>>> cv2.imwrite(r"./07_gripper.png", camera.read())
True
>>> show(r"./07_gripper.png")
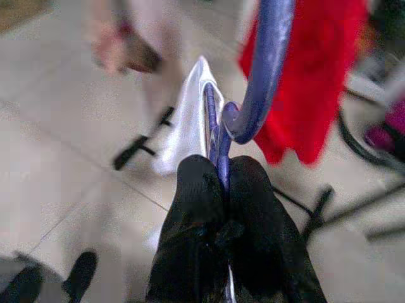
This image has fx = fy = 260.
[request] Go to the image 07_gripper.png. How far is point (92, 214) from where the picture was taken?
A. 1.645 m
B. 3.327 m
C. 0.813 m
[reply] C
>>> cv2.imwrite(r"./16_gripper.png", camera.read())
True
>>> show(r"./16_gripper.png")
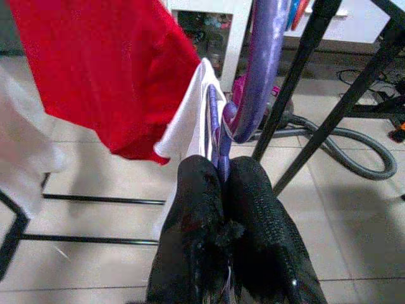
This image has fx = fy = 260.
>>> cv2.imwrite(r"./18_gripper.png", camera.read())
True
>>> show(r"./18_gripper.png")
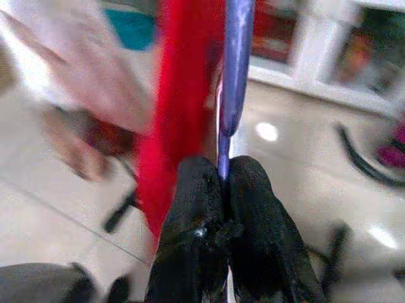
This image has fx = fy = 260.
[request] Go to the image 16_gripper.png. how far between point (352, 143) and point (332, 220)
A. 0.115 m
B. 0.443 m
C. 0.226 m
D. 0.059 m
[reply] B
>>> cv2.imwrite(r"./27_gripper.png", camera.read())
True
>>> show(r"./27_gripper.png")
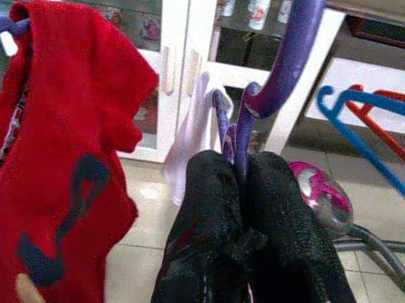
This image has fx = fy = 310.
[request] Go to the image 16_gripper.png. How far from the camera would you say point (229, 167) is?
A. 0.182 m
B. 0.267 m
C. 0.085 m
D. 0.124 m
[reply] C
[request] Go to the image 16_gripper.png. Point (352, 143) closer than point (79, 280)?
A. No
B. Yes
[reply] A
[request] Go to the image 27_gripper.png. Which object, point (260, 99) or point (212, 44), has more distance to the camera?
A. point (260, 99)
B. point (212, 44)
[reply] B
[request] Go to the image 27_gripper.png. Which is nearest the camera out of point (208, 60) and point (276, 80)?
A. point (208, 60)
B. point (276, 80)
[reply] B
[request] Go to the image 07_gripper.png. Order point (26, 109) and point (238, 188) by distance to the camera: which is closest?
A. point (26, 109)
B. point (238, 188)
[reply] B
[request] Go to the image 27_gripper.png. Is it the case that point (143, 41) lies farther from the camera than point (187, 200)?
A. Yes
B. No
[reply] A
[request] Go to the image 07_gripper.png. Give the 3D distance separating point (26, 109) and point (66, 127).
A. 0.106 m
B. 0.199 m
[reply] B
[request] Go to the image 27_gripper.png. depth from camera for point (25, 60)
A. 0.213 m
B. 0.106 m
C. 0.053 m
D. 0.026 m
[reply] A
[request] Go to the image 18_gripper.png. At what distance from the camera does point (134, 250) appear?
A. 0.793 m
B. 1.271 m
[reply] A
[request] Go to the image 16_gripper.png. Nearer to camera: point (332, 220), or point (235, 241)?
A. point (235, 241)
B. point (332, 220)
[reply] A
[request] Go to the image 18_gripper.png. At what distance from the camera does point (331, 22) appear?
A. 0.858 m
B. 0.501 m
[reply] A
